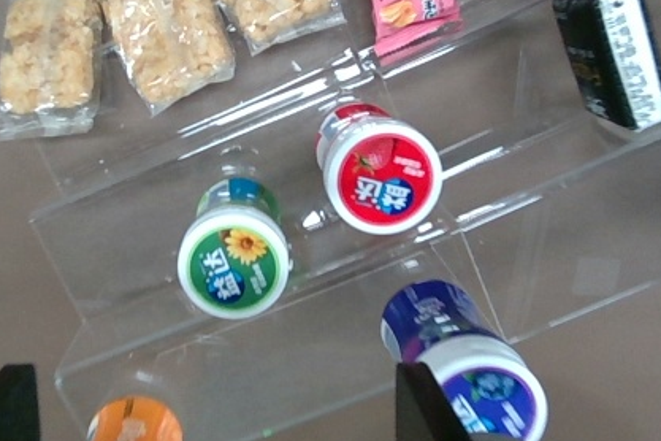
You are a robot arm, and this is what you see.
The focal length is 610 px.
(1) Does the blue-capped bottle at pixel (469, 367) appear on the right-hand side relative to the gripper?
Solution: yep
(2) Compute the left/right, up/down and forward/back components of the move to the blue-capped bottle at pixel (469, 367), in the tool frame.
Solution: 92 mm right, 40 mm down and 83 mm forward
